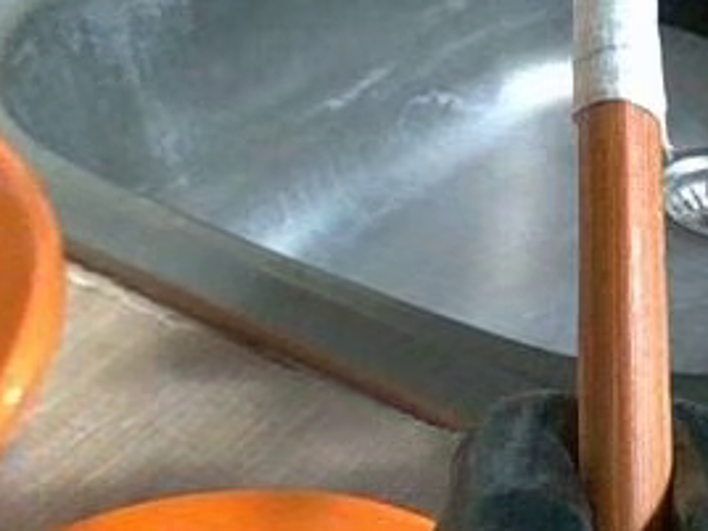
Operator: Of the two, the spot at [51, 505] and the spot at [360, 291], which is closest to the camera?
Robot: spot at [51, 505]
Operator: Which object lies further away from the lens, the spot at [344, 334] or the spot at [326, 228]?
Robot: spot at [326, 228]
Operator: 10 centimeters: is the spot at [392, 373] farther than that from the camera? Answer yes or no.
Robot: Yes.
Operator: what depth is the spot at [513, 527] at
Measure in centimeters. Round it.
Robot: 7
